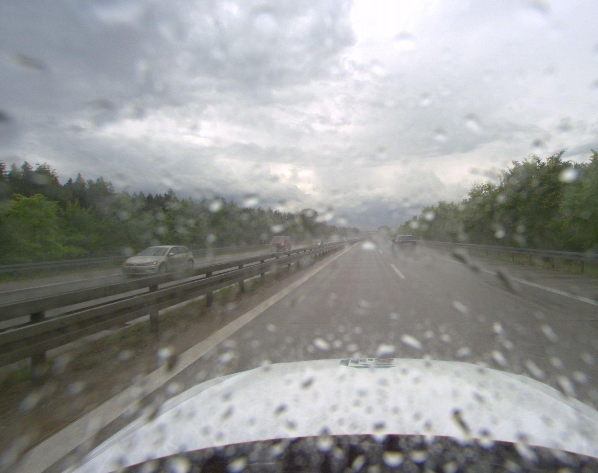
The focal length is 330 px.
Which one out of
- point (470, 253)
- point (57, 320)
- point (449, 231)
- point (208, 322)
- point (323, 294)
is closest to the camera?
point (57, 320)

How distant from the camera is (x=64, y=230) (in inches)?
976

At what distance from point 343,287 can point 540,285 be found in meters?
5.67

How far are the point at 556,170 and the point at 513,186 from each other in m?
3.28

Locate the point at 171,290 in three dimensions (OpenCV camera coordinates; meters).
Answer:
(-2.09, 0.90, 6.25)

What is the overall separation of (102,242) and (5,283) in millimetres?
9334

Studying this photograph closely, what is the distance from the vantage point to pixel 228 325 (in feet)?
20.1

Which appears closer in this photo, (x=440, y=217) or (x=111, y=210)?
(x=111, y=210)

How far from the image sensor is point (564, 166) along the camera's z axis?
17790 mm

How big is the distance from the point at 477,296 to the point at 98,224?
28.2 metres

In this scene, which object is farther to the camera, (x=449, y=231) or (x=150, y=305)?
(x=449, y=231)

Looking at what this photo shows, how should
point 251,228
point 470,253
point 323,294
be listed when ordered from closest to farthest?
point 323,294 < point 470,253 < point 251,228

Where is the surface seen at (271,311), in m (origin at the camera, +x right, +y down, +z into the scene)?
(-0.50, 1.55, 7.27)

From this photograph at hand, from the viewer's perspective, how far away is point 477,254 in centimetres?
2130

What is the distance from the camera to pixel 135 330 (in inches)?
223

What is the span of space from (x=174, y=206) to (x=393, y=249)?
78.0 feet

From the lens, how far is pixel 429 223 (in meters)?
49.4

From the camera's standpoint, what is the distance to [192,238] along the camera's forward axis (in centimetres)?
3997

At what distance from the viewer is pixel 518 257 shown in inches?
699

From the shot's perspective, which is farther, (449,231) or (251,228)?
(251,228)

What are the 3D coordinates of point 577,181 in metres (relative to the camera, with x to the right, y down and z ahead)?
(14.97, -2.92, 15.32)

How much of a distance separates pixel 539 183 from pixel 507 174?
10.8ft

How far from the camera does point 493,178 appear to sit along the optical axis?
27755 millimetres
